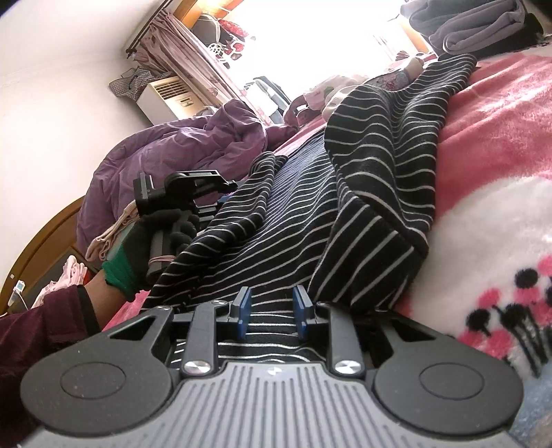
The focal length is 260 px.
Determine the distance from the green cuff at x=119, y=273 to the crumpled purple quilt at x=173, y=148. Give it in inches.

25.5

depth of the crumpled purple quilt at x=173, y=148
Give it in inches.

32.7

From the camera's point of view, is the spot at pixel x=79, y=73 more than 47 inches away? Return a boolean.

true

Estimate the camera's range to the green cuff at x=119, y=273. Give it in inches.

12.2

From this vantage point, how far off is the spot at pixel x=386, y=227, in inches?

3.7

